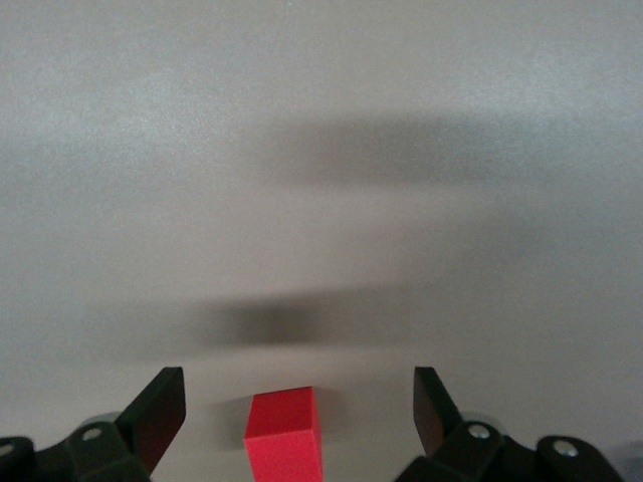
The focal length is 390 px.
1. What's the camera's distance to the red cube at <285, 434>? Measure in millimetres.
189 mm
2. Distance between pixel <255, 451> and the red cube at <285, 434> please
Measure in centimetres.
1.8 cm
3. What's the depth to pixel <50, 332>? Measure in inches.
7.9 in
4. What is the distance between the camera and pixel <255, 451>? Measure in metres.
0.190 m
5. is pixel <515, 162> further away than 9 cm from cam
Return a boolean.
true
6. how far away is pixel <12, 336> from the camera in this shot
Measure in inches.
7.9 in
